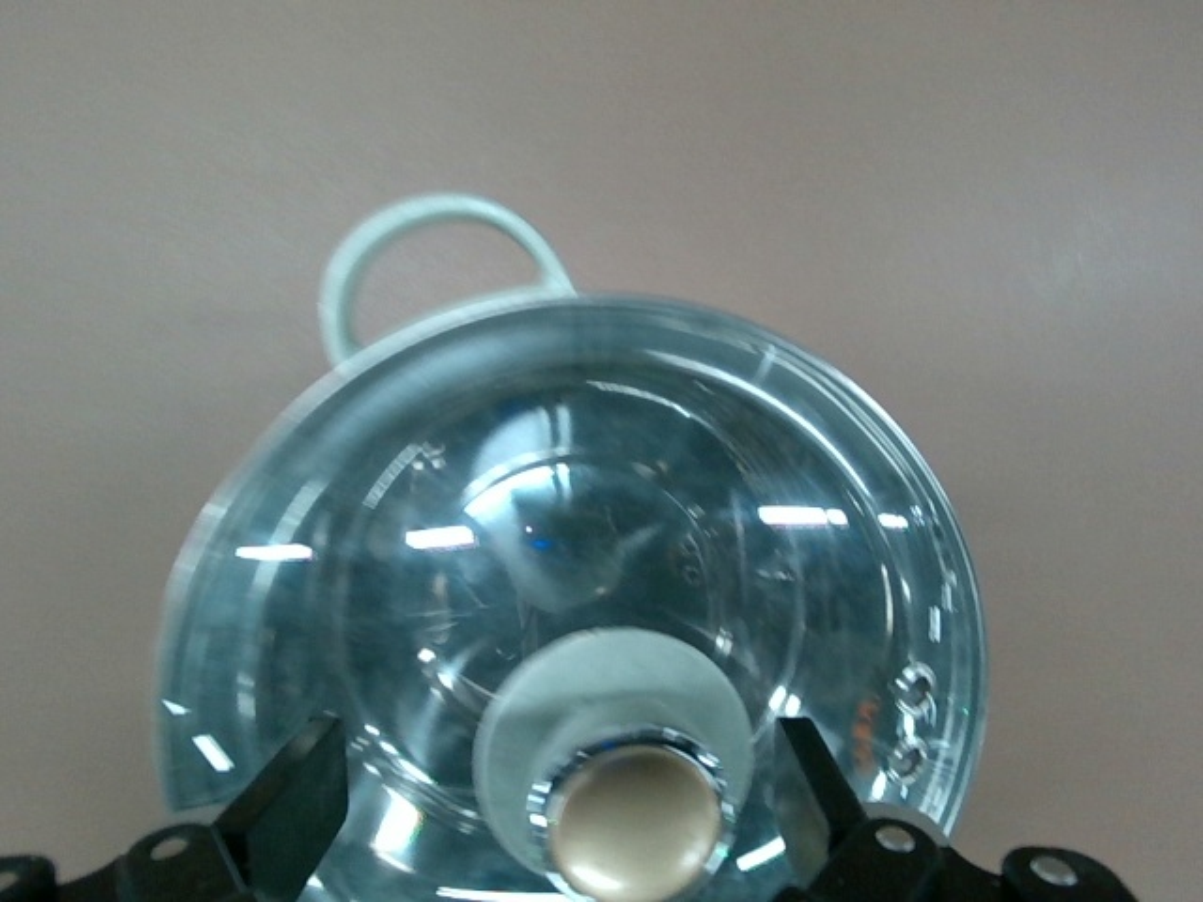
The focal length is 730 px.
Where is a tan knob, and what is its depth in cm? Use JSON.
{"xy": [636, 816], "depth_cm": 15.9}
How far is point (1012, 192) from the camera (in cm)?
35.0
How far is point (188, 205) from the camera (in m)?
0.304
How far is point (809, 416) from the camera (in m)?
0.217
